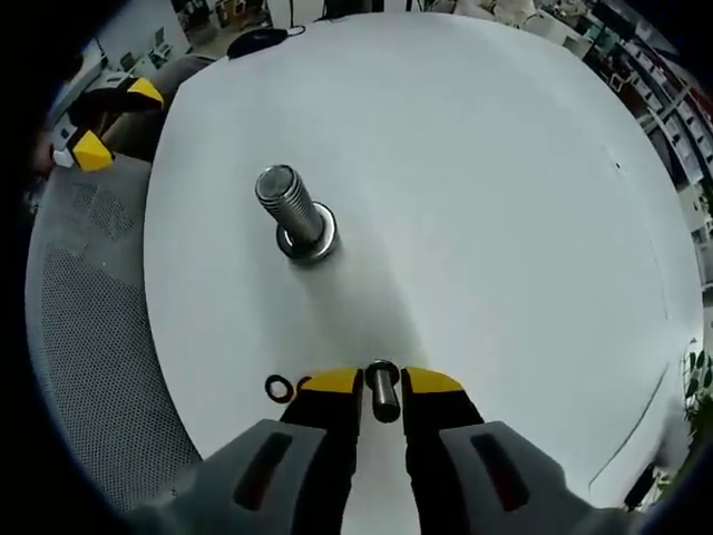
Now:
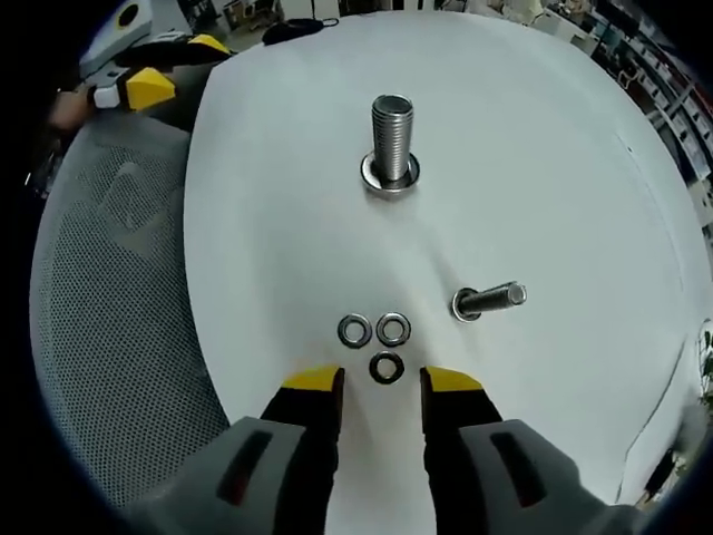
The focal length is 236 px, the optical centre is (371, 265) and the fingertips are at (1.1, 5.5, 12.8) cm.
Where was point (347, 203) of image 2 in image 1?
[275, 267]
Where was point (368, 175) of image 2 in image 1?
[284, 245]
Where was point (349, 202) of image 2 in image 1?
[276, 267]
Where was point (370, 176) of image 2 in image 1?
[288, 243]
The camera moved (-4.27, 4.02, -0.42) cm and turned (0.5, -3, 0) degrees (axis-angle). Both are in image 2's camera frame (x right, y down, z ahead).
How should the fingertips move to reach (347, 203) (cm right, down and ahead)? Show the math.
Match in image 1: (275, 267)
Lens distortion: too large to triangulate
Estimated depth: about 15.1 cm
Right of the camera = (x - centre x) * depth / focal length = (347 - 371) * 15.1 / 236 = -1.5 cm
Down from the camera = (y - centre y) * depth / focal length = (203 - 265) * 15.1 / 236 = -4.0 cm
From the fingertips = (right, down, depth) - fingertips = (-1.5, -4.0, 15.1) - (1.1, 5.5, 12.8) = (-2.6, -9.5, 2.3) cm
Between the fingers? no
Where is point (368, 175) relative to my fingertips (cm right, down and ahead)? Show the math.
Match in image 1: (284, 245)
Lens distortion: small
With the camera's turn undone = (284, 245) rotated by (-0.5, 3, 0) degrees = (298, 247)
Parallax in y = 247 - 175 = 72 px
Pixels from centre = 247 - 265 = -18 px
Depth = (focal length * move down - pixels from centre * move ahead) / parallax = (236 * 4.02 - (-18) * (-0.42)) / 72 = (948.72 - 7.56) / 72 = 941.16 / 72 = 13.1 cm
Right of the camera: about -0.2 cm
Down from the camera: about -5.3 cm
From the fingertips = (right, down, depth) - fingertips = (-0.2, -5.3, 13.1) - (1.1, 5.5, 12.8) = (-1.3, -10.8, 0.3) cm
Between the fingers? no
